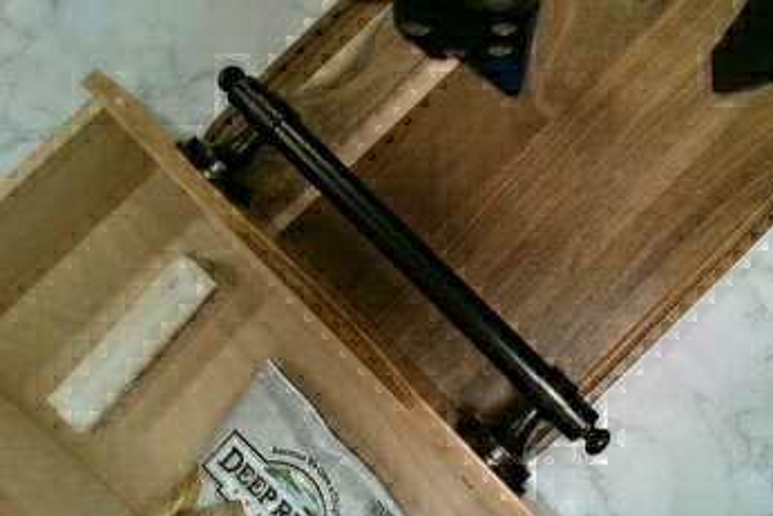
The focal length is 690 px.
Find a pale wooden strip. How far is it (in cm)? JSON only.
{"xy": [135, 340], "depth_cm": 39.7}
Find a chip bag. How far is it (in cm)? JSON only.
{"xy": [289, 479], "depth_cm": 39.6}
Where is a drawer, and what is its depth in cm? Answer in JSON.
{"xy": [68, 224], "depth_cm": 43.0}
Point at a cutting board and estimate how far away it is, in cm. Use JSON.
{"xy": [626, 211], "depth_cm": 45.2}
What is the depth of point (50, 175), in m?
0.39
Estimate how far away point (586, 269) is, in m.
0.45
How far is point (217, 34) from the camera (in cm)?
47.8
